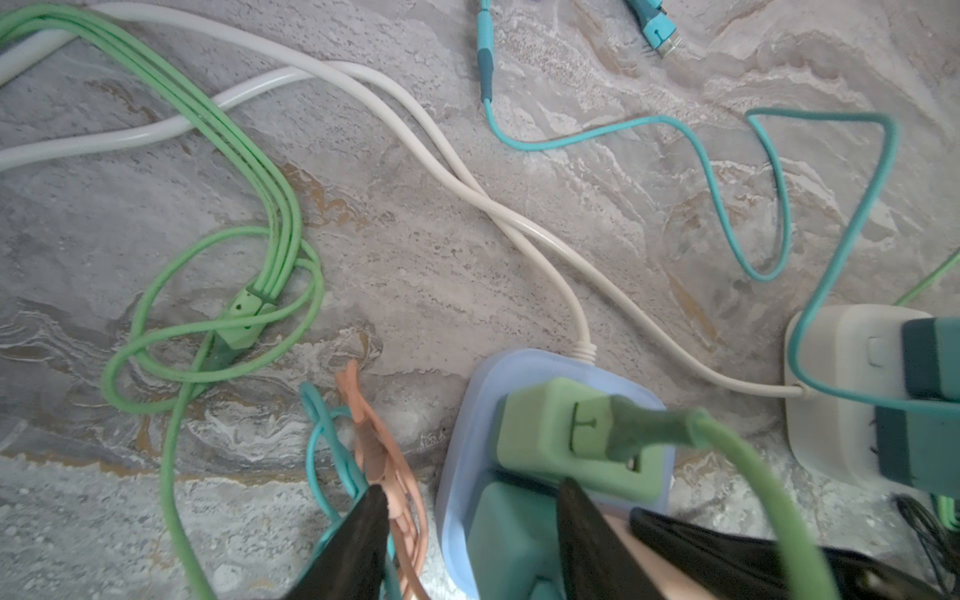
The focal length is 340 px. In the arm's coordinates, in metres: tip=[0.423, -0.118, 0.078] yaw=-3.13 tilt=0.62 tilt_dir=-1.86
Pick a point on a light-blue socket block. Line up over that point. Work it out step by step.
Light-blue socket block: pixel (456, 468)
Going straight down, the gripper lands at: (449, 465)
Offset right in the image ≈ 0.003 m
Offset up in the image ≈ -0.001 m
Image right, in the arm's axes = (cos(yaw), sin(yaw)) = (cos(-3.13), sin(-3.13)) = (-1.000, -0.012)
Image up, in the arm's axes = (-sin(yaw), cos(yaw)) = (0.012, -1.000)
Move = offset right · image right + offset up · image up = 0.003 · (-1.000, -0.012) + (-0.001) · (0.012, -1.000) = (-0.003, 0.001) m
Target = tip + move = (0.423, -0.118) + (-0.003, 0.001) = (0.420, -0.117) m
Length of the move = √((-0.003)² + 0.001²) = 0.003 m
Lined up before moving (within 0.02 m)? 0.003 < 0.02, so yes
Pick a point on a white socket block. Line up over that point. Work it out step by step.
White socket block: pixel (835, 432)
Going straight down, the gripper lands at: (449, 465)
Offset right in the image ≈ 0.214 m
Offset up in the image ≈ -0.002 m
Image right, in the arm's axes = (cos(yaw), sin(yaw)) = (cos(-3.13), sin(-3.13)) = (-1.000, -0.012)
Image up, in the arm's axes = (-sin(yaw), cos(yaw)) = (0.012, -1.000)
Move = offset right · image right + offset up · image up = 0.214 · (-1.000, -0.012) + (-0.002) · (0.012, -1.000) = (-0.214, -0.001) m
Target = tip + move = (0.423, -0.118) + (-0.214, -0.001) = (0.209, -0.119) m
Length of the move = √((-0.214)² + (-0.001)²) = 0.214 m
Lined up before moving (within 0.02 m)? 0.214 ≥ 0.02, so no
